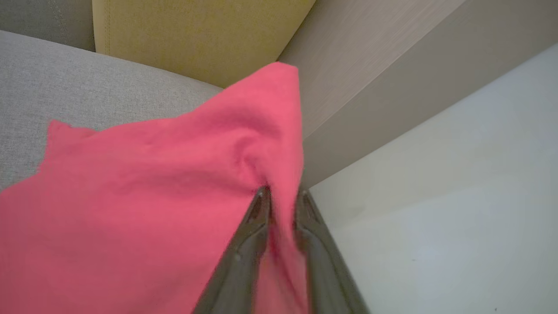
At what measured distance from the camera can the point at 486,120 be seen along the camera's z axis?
0.377m

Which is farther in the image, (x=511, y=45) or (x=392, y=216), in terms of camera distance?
(x=392, y=216)

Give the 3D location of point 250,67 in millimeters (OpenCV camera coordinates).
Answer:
(-55, -173, 432)

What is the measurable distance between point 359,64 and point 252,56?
19.7 cm

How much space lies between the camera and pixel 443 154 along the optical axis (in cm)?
43.3

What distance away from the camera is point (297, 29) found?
1.365ft

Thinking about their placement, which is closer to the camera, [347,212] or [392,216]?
[392,216]

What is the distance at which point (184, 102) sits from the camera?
0.305 meters

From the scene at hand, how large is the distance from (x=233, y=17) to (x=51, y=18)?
284 mm

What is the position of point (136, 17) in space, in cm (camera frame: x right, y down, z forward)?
(-20.1, -19.8, 31.2)

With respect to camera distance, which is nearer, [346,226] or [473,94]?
[473,94]

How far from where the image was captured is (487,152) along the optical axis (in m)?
0.372

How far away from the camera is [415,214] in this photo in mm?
456

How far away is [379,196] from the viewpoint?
52.6 centimetres

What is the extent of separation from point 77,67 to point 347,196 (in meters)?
0.571

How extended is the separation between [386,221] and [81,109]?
57.0 centimetres

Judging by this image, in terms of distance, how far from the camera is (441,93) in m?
0.370

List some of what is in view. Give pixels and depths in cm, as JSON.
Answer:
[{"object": "pale wall panel", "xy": [370, 65], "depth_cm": 29.9}]
